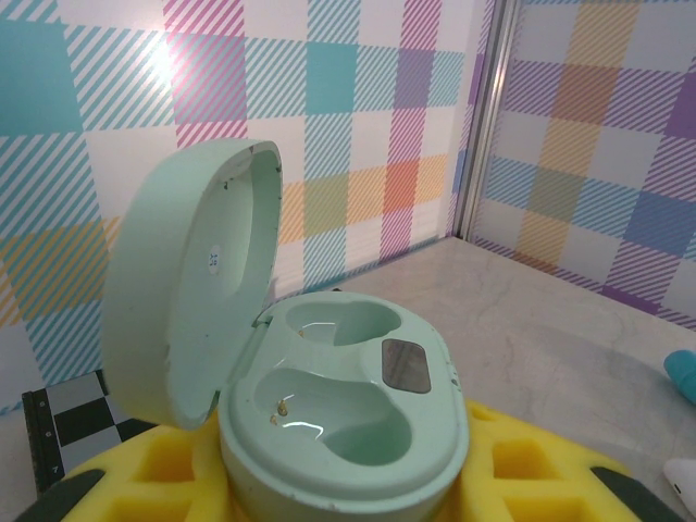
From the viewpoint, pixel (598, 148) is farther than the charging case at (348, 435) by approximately 0.650 metres.
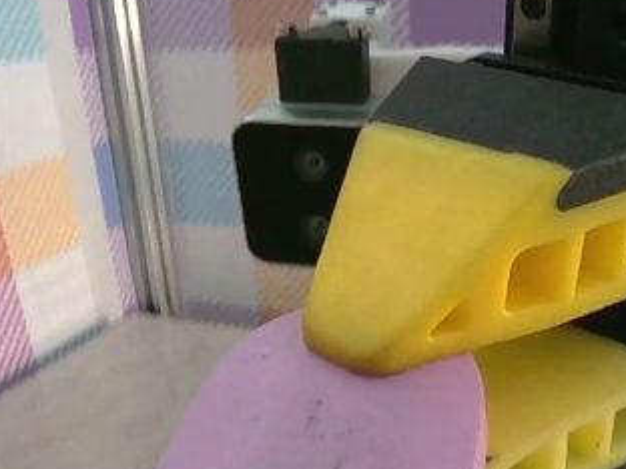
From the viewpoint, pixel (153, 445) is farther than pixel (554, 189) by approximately 0.464 metres.
